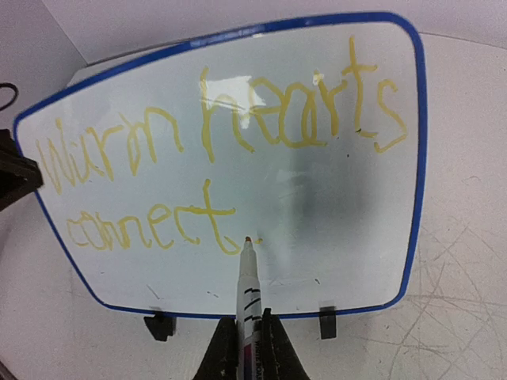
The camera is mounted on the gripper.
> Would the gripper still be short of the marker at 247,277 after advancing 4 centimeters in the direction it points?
no
